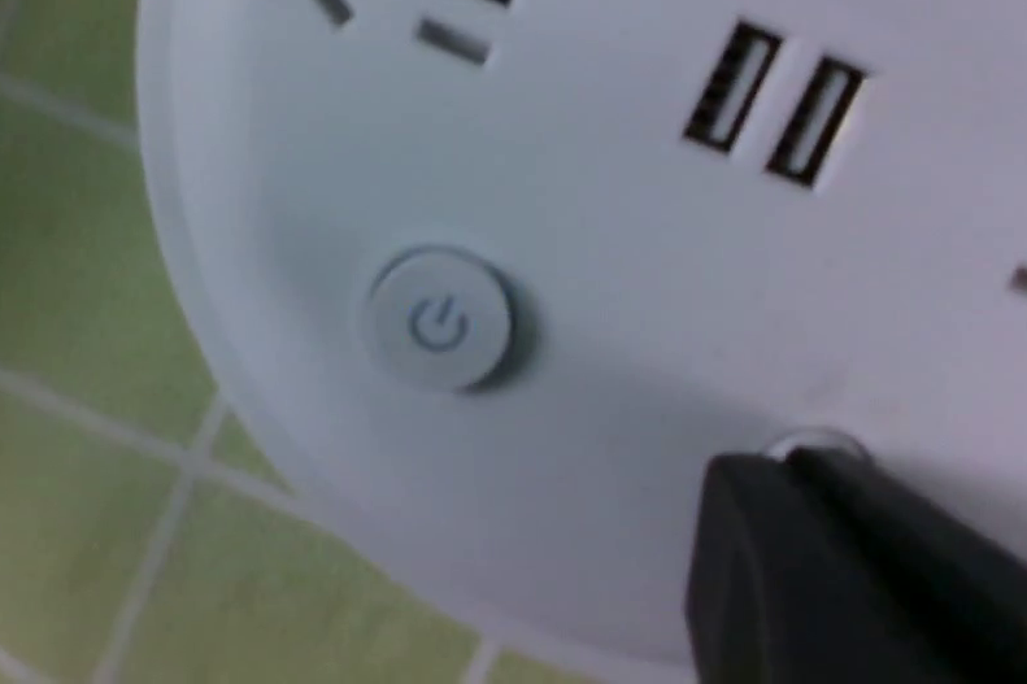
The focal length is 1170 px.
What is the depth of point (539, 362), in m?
0.122
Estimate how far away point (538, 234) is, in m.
0.120
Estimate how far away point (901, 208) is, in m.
0.114
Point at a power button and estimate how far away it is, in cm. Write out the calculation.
Location: (435, 312)
Endpoints: (374, 286), (505, 351)
Apparent size = sqrt((505 - 374)^2 + (351 - 286)^2) = 146 px
Physical size: about 1.5 cm
Depth = focal length * physical size / apparent size = 1170 * 1.5 / 146 = 12.0 cm
